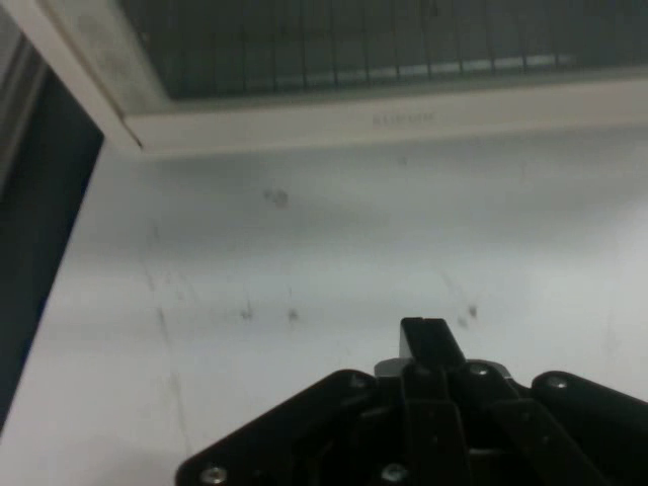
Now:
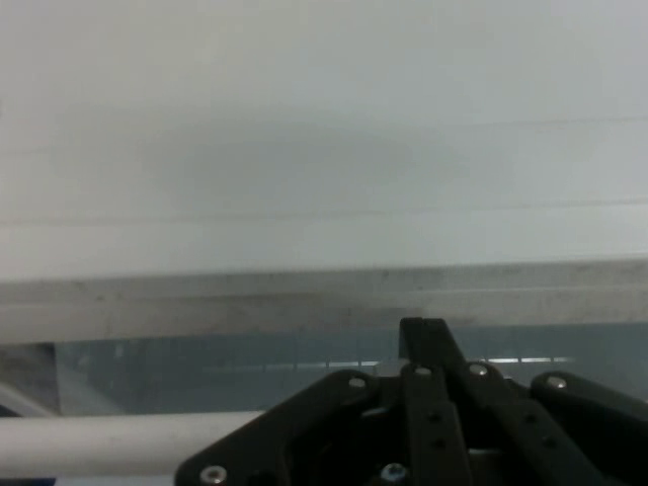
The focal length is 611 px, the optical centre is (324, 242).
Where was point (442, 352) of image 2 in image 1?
on the gripper
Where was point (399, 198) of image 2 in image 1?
out of view
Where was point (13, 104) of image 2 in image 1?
out of view
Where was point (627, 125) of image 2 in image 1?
out of view
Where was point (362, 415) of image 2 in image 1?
moved
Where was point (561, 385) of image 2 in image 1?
on the gripper
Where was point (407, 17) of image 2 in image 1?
out of view
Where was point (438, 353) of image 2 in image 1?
on the gripper
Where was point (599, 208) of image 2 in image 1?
out of view
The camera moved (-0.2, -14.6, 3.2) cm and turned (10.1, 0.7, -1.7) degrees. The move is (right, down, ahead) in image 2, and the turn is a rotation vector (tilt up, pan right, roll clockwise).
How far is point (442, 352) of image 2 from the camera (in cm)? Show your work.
Match in image 1: it moves with the camera, so can't triangulate
Estimated depth ≈ 14.8 cm
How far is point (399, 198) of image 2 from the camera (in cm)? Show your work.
Match in image 1: out of view, so can't triangulate
Estimated depth ≈ 21.1 cm
